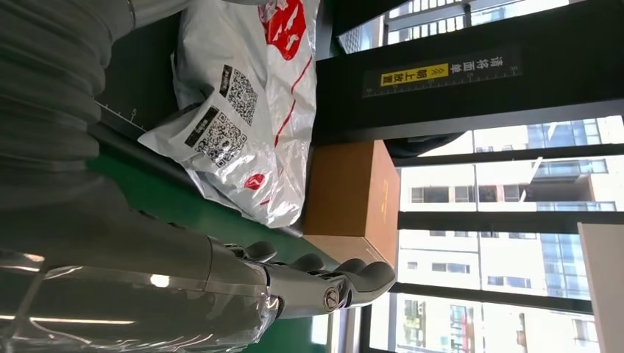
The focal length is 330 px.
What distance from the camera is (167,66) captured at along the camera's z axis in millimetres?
280

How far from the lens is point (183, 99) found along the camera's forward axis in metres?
0.287

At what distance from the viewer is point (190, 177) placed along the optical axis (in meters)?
0.303
